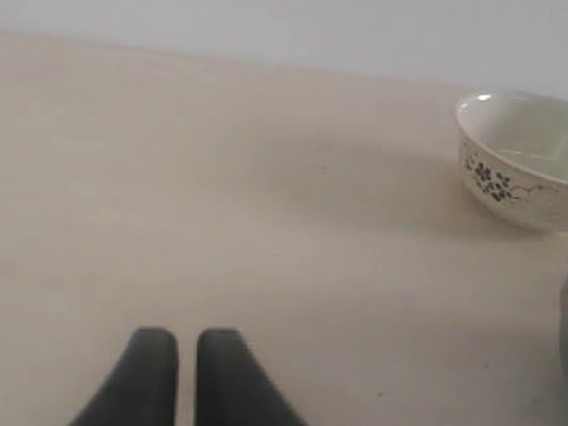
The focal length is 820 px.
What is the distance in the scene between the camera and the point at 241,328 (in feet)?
1.337

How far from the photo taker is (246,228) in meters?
0.482

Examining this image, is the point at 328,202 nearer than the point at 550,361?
No

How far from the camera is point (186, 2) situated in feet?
2.156

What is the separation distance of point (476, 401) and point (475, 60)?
0.380 metres

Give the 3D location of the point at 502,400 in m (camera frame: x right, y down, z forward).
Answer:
(0.101, 0.087, 0.401)

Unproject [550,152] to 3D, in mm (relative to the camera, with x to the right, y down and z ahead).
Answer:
(179, -41, 582)

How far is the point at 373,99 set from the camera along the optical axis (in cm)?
66.9

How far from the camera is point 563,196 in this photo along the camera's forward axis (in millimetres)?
497

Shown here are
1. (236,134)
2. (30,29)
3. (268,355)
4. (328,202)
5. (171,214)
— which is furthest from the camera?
(30,29)

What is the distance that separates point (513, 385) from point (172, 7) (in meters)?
0.404

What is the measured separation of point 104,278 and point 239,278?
7.2 centimetres

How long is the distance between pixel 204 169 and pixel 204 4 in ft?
0.627

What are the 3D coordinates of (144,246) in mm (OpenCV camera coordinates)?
(-77, 19, 448)

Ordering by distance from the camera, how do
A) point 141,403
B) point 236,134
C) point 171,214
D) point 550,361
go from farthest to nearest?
point 236,134 > point 171,214 > point 550,361 > point 141,403

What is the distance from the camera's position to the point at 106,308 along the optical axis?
1.316 feet

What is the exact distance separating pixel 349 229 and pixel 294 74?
22.6 cm

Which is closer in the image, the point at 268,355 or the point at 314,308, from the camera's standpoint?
the point at 268,355

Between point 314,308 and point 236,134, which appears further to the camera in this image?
point 236,134

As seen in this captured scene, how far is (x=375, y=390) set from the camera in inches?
15.34

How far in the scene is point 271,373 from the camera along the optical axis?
38.5 cm

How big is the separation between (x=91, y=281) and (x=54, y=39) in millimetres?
322

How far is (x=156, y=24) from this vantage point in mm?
666
